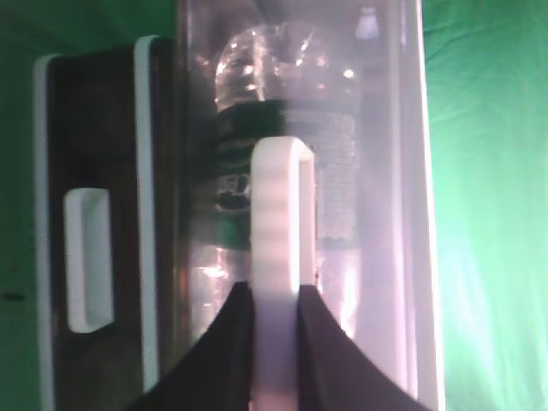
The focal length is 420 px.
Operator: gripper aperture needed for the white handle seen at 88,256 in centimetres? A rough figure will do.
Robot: 3
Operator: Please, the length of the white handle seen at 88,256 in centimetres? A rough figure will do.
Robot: 10
